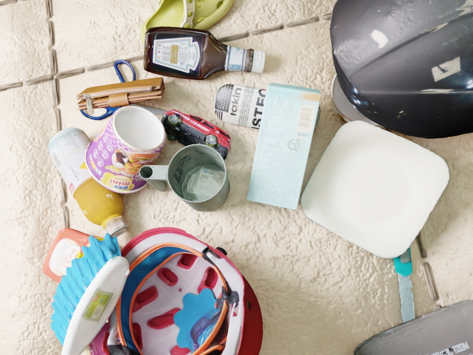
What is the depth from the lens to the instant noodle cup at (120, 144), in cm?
68.0
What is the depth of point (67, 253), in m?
0.648
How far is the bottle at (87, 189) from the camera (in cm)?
71.7
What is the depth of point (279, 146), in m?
0.631
